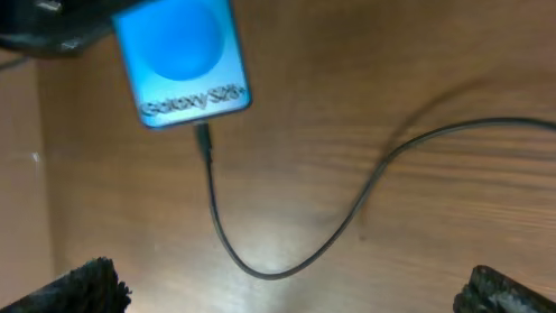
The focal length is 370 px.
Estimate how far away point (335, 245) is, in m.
0.325
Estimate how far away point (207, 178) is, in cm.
43.6
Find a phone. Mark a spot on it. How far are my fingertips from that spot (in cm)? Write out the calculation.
Where the fingertips would meet: at (294, 280), depth ≈ 9.5 cm
Phone: at (177, 35), depth ≈ 24.6 cm
Ahead = object depth − fingertip depth = 24.6 − 9.5 = 15.1 cm
Right of the fingertips ≈ -7.9 cm
Down from the fingertips ≈ -11.0 cm
Distance = √(ahead² + right² + down²) = √(15.1² + (-7.9)² + (-11.0)²) = 20.3 cm
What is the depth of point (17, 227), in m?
0.760
